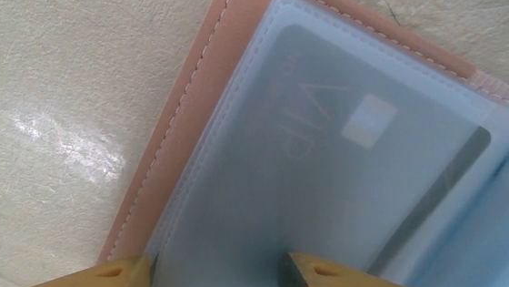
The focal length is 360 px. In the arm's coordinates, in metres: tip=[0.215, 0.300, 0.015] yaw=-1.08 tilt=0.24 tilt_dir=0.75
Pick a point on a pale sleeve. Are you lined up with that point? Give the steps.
Pale sleeve: at (226, 234)
Where the gripper would land: (219, 267)
Offset right in the image ≈ 0.002 m
Offset up in the image ≈ 0.009 m
Image right, in the arm's axes = (cos(yaw), sin(yaw)) = (cos(-1.08), sin(-1.08)) = (0.471, -0.882)
Image up, in the arm's axes = (-sin(yaw), cos(yaw)) = (0.882, 0.471)
Move = offset right × image right + offset up × image up = 0.002 × (0.471, -0.882) + 0.009 × (0.882, 0.471) = (0.009, 0.002) m
New position = tip + move = (0.215, 0.300) + (0.009, 0.002) = (0.224, 0.302) m
Distance to move = √(0.009² + 0.002²) = 0.009 m
Lined up (within 0.02 m)? 0.009 < 0.02, so yes
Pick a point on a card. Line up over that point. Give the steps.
Card: at (354, 161)
Where the gripper would land: (219, 267)
Offset right in the image ≈ 0.033 m
Offset up in the image ≈ 0.029 m
Image right, in the arm's axes = (cos(yaw), sin(yaw)) = (cos(-1.08), sin(-1.08)) = (0.471, -0.882)
Image up, in the arm's axes = (-sin(yaw), cos(yaw)) = (0.882, 0.471)
Move = offset right × image right + offset up × image up = 0.033 × (0.471, -0.882) + 0.029 × (0.882, 0.471) = (0.041, -0.015) m
New position = tip + move = (0.215, 0.300) + (0.041, -0.015) = (0.256, 0.285) m
Distance to move = √(0.041² + (-0.015)²) = 0.044 m
Lined up to begin with (within 0.02 m)? 0.044 ≥ 0.02, so no
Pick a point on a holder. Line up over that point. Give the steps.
Holder: at (191, 98)
Where the gripper would land: (219, 267)
Offset right in the image ≈ -0.007 m
Offset up in the image ≈ 0.044 m
Image right, in the arm's axes = (cos(yaw), sin(yaw)) = (cos(-1.08), sin(-1.08)) = (0.471, -0.882)
Image up, in the arm's axes = (-sin(yaw), cos(yaw)) = (0.882, 0.471)
Move = offset right × image right + offset up × image up = -0.007 × (0.471, -0.882) + 0.044 × (0.882, 0.471) = (0.036, 0.027) m
New position = tip + move = (0.215, 0.300) + (0.036, 0.027) = (0.251, 0.327) m
Distance to move = √(0.036² + 0.027²) = 0.045 m
Lined up to begin with (within 0.02 m)? 0.045 ≥ 0.02, so no
